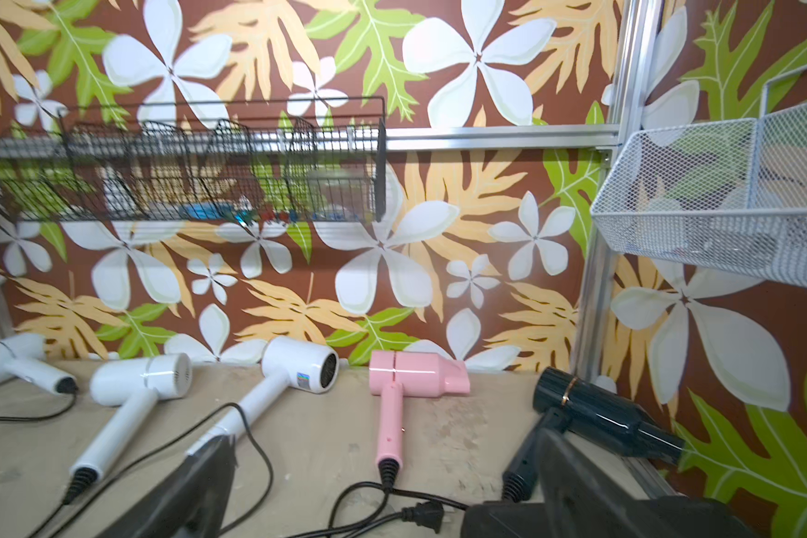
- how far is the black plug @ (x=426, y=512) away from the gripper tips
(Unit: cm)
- 27.6 cm from the fingertips.
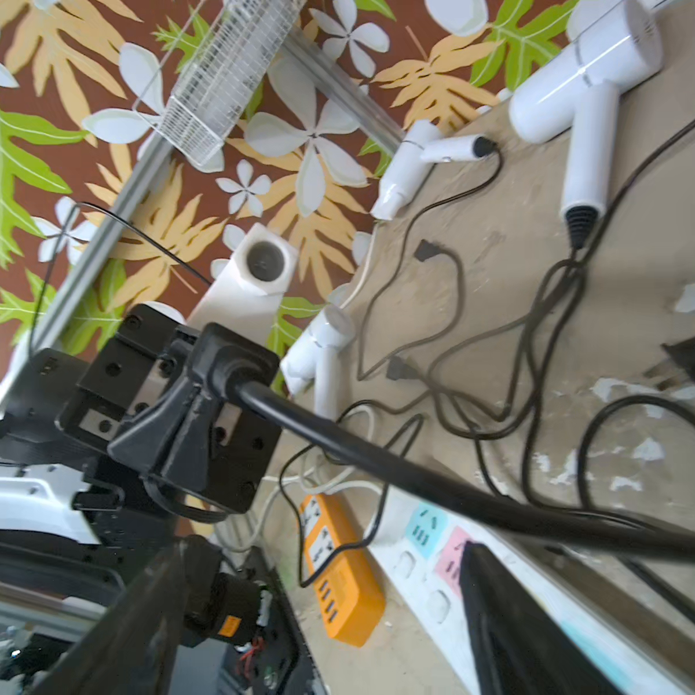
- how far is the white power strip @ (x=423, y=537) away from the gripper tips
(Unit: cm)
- 23.5 cm from the fingertips.
